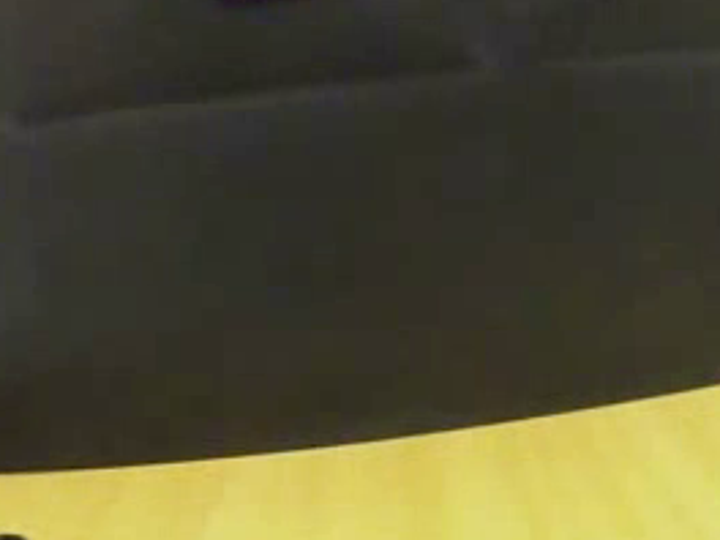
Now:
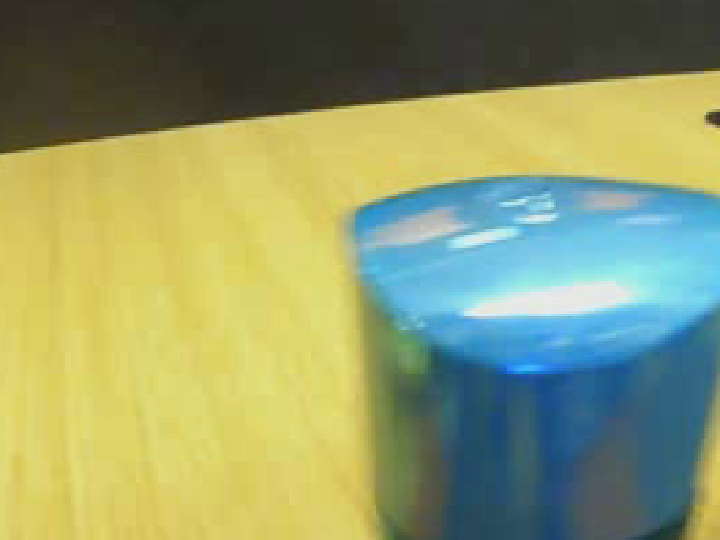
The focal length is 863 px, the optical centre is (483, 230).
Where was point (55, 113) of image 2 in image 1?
[506, 392]
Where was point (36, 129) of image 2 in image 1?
[490, 404]
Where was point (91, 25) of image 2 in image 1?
[539, 327]
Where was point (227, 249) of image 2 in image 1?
[688, 534]
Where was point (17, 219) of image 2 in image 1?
[508, 499]
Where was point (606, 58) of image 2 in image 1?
out of view
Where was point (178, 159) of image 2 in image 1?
[619, 438]
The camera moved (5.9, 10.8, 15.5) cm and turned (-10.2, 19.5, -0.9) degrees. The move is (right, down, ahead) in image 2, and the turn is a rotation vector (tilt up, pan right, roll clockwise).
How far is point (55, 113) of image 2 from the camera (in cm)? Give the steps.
In image 1: (506, 392)
Lens distortion: too large to triangulate
Depth by eye ≈ 49.4 cm
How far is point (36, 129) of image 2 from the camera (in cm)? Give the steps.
In image 1: (490, 404)
Lens distortion: too large to triangulate
Depth by eye ≈ 49.4 cm
